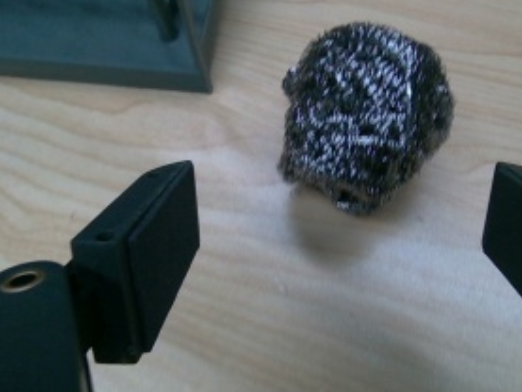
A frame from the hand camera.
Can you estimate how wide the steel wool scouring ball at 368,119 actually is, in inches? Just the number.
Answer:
2.2
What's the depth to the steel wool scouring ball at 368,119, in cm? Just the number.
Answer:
12.3
